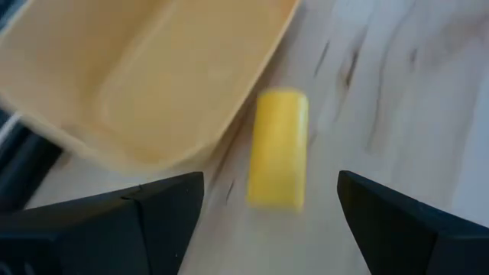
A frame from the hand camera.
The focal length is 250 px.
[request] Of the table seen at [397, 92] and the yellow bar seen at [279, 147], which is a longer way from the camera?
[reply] The table.
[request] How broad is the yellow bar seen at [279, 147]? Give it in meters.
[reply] Approximately 0.027 m.
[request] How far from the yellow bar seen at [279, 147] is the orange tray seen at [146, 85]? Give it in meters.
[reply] Approximately 0.099 m.
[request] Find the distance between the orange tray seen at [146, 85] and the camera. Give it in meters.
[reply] Approximately 0.160 m.
